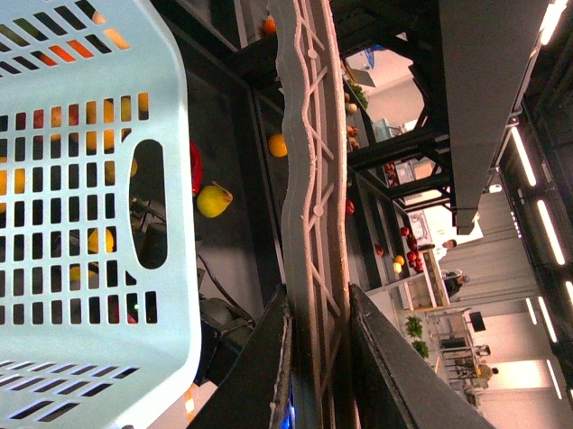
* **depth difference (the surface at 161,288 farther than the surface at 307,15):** 17.5 cm
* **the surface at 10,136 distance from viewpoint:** 28.9 cm
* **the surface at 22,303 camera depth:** 28.0 cm
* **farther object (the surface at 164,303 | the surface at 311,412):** The surface at 164,303
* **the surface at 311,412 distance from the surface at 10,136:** 32.9 cm
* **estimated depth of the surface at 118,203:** 28.6 cm
